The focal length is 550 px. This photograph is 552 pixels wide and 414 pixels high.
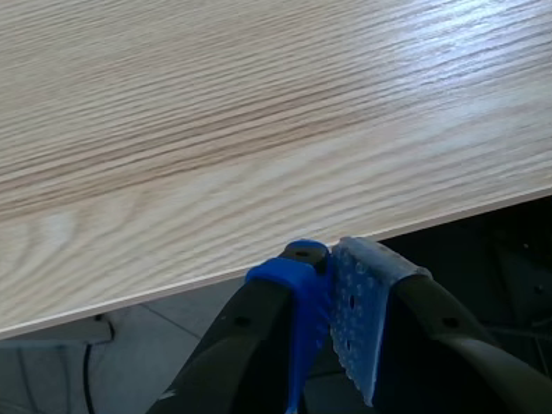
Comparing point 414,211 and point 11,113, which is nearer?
point 414,211

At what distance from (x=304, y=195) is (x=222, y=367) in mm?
105

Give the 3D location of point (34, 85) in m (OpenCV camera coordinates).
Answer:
(-0.086, -0.043, 0.198)

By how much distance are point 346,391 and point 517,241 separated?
0.160 meters

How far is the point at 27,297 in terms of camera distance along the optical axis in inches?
7.14

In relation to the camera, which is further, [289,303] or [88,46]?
[88,46]

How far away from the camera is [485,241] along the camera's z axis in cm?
38.8

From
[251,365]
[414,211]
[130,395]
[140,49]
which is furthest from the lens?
[130,395]

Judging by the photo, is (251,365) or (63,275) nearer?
(251,365)

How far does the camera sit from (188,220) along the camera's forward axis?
0.593 feet

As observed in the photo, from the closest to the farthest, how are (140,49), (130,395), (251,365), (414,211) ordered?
(251,365), (414,211), (140,49), (130,395)

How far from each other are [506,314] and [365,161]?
0.832 feet

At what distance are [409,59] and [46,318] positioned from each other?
147 millimetres

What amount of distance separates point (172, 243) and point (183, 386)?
0.109 meters

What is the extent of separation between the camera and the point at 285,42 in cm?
19.1

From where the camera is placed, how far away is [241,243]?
177 millimetres

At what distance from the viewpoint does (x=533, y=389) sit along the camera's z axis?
70 millimetres

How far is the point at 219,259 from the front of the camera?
0.580 feet

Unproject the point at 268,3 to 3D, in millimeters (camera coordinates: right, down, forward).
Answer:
(-3, -71, 195)

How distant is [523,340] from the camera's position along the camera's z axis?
36.6cm

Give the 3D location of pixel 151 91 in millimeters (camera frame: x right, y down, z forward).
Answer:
(-43, -40, 192)

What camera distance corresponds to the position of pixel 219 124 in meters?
0.187
